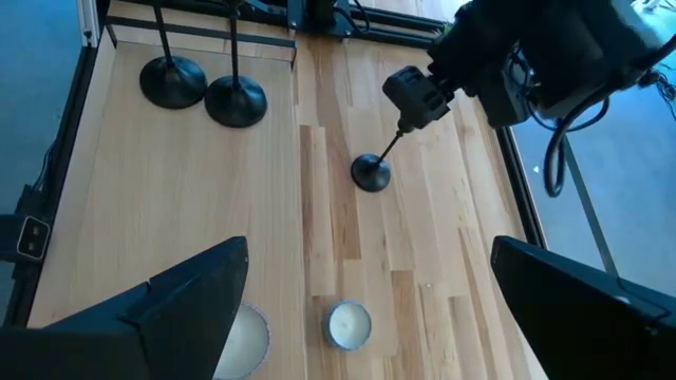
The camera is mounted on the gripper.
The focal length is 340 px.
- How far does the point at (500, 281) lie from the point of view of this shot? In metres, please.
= 0.103
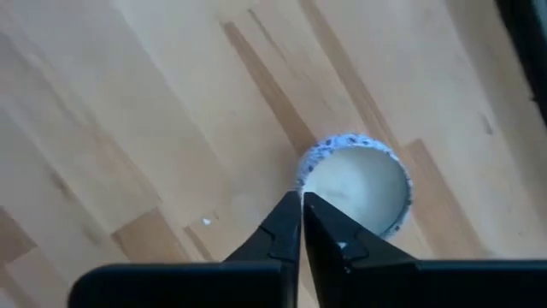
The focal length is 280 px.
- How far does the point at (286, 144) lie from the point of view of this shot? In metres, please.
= 0.170
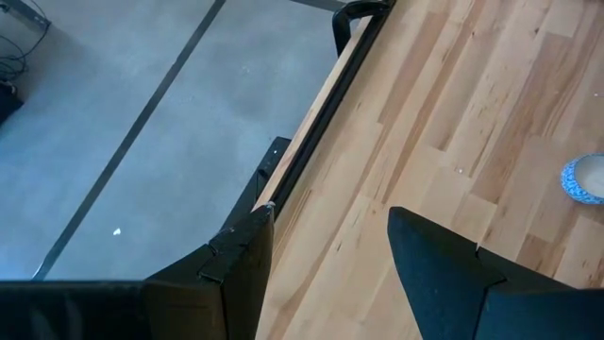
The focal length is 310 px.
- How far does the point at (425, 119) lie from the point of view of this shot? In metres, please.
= 0.479
